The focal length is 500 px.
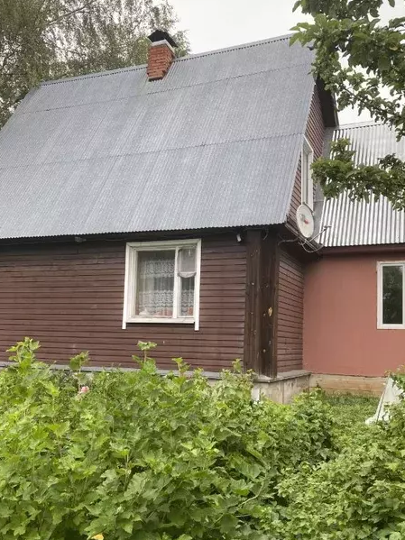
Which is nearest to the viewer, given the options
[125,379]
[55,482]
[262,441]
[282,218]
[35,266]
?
[55,482]

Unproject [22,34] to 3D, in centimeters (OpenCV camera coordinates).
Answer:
(-592, -770, 1666)

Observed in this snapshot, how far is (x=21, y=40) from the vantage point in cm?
1680

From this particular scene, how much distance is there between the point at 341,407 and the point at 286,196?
12.2ft

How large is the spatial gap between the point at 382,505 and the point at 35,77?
1548cm

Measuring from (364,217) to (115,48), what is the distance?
12984 mm

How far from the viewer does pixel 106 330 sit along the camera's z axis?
30.8ft

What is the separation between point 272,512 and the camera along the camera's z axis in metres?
3.59

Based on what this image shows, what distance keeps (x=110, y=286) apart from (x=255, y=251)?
2.96m

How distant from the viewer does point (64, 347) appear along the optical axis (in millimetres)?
9689

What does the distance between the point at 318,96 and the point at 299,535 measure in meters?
10.7

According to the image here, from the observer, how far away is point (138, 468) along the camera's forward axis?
222cm

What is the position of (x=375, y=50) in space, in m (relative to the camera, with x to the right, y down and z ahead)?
(1.31, -1.66, 3.84)

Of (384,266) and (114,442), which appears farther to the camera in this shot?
(384,266)

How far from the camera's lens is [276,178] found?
8.60m

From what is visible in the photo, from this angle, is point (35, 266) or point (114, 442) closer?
point (114, 442)

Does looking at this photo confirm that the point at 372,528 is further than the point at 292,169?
No

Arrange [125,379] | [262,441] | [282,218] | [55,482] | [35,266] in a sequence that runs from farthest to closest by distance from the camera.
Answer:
[35,266], [282,218], [262,441], [125,379], [55,482]

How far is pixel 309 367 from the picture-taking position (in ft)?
34.3

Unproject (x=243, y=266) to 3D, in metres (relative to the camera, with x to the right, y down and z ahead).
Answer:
(0.70, -0.06, 8.51)

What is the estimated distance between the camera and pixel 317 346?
10.5 m

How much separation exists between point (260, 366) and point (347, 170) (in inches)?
171

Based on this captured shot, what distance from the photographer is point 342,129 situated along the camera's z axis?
13.0 m
